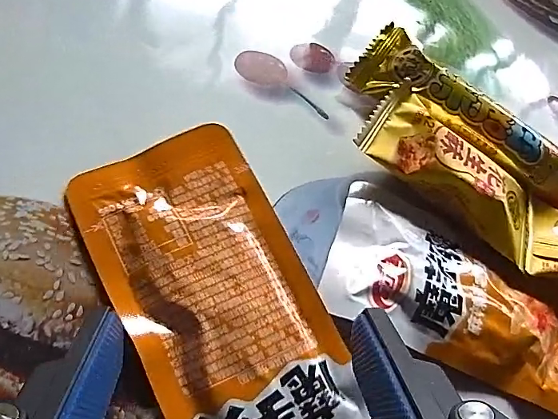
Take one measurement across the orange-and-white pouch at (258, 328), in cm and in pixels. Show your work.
Physical span ≈ 5.1 cm
Edges: (149, 379), (321, 300)
Span in pixels = √((321 − 149)² + (379 − 300)²) = 189 px
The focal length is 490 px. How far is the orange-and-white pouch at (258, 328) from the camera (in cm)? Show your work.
Depth = focal length × physical span ÷ span in pixels = 490 × 5.1 ÷ 189 = 13.2 cm
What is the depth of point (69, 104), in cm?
15.6
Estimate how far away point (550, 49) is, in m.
0.259
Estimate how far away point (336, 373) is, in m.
0.124
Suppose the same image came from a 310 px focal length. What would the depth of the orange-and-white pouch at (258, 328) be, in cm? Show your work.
Depth = focal length × physical span ÷ span in pixels = 310 × 5.1 ÷ 189 = 8.4 cm
